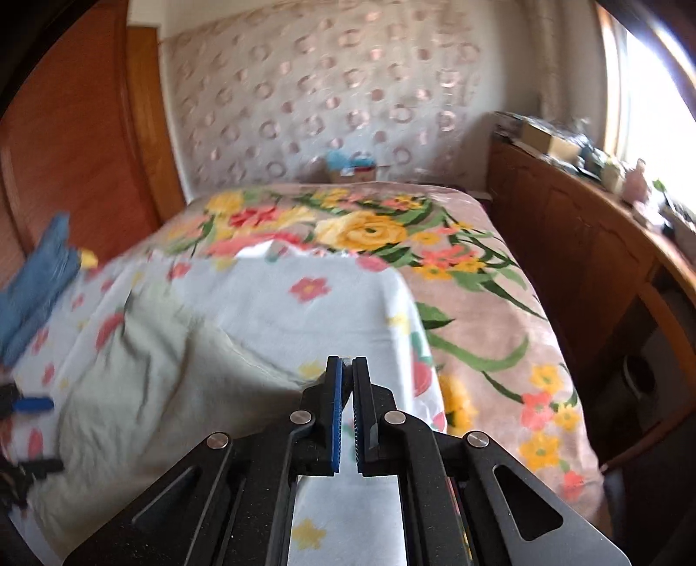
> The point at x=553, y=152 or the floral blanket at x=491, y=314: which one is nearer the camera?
the floral blanket at x=491, y=314
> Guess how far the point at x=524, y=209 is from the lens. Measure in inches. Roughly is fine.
approximately 55 in
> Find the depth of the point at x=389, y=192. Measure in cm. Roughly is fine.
approximately 136 cm
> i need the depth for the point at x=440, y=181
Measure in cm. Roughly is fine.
approximately 197 cm
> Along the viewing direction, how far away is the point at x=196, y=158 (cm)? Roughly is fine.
approximately 185 cm
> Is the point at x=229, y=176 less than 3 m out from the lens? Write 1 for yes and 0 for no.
1
